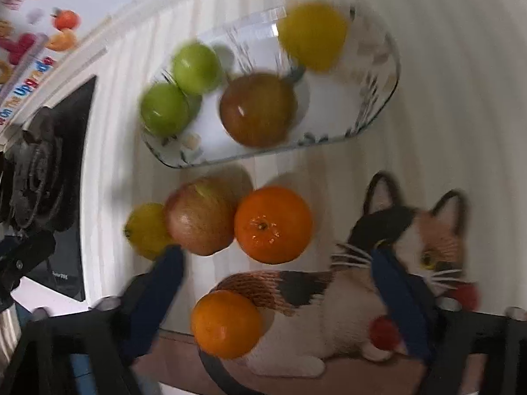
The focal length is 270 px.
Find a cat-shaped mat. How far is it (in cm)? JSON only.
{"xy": [323, 320], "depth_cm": 21.1}
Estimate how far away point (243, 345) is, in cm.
19.0
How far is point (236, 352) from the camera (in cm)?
19.0
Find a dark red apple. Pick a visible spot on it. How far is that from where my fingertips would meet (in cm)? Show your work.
Where the fingertips would meet: pixel (279, 249), depth ≈ 12.9 cm
Dark red apple: pixel (259, 109), depth ≈ 20.0 cm
Ahead = object depth − fingertip depth = 20.0 − 12.9 = 7.1 cm
Right of the fingertips ≈ -1.4 cm
Down from the fingertips ≈ -8.5 cm
Distance = √(ahead² + right² + down²) = √(7.1² + (-1.4)² + (-8.5)²) = 11.2 cm
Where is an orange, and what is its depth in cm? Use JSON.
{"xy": [273, 224], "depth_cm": 19.3}
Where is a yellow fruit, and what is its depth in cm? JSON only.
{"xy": [314, 37], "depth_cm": 20.2}
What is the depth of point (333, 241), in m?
0.223
